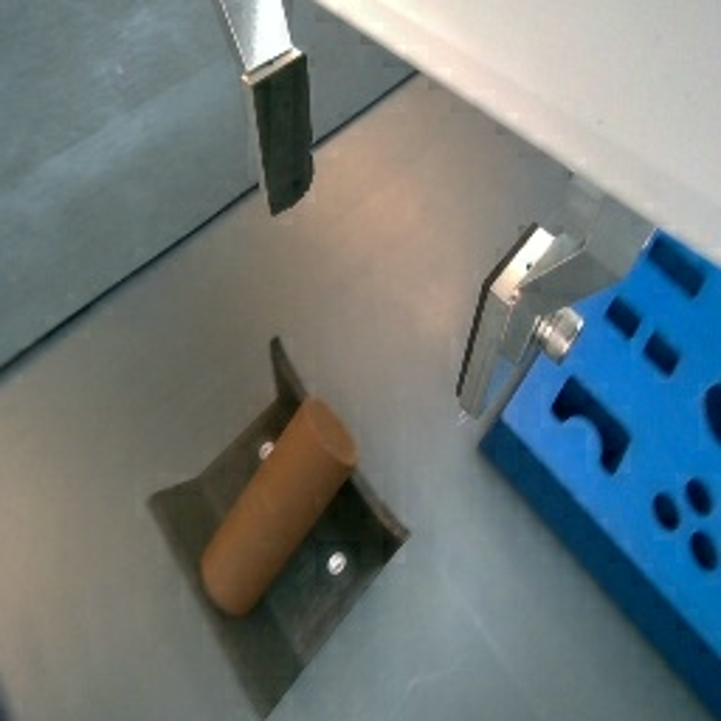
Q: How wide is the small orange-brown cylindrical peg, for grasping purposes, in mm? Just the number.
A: 41
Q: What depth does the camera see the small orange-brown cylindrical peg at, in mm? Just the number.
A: 231
